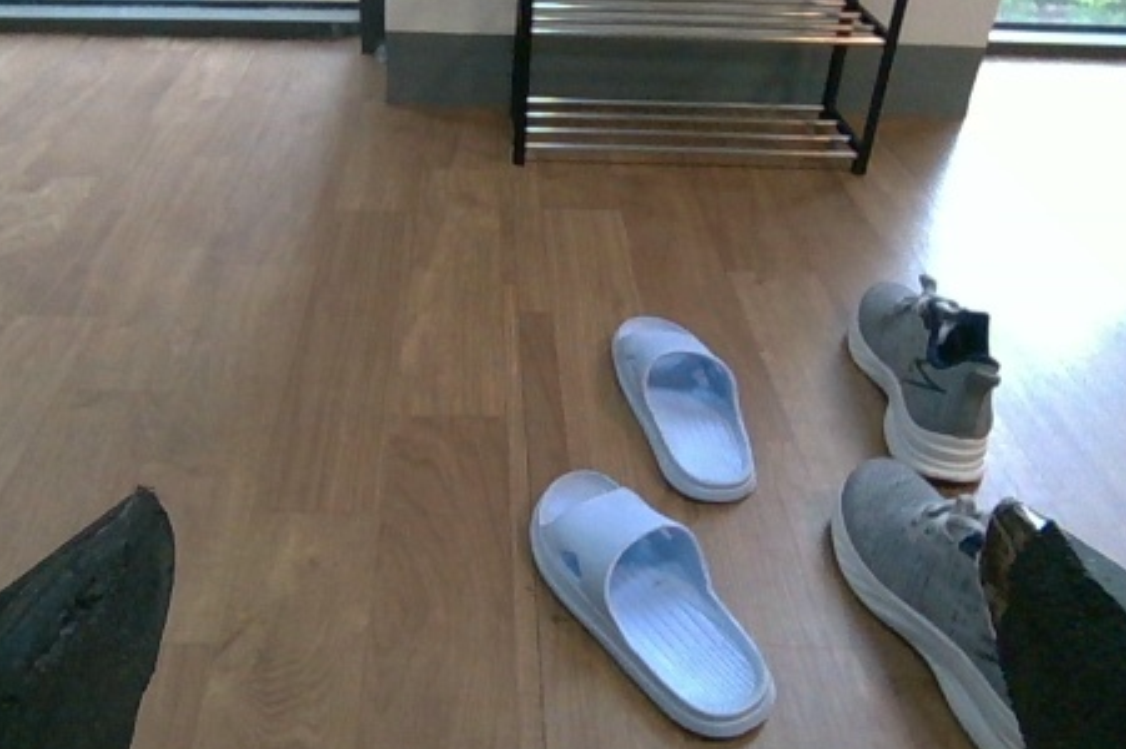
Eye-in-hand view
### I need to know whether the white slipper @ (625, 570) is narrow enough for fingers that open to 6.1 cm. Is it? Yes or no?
no

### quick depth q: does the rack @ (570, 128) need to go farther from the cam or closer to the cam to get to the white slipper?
closer

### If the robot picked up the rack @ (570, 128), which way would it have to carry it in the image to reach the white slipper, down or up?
down

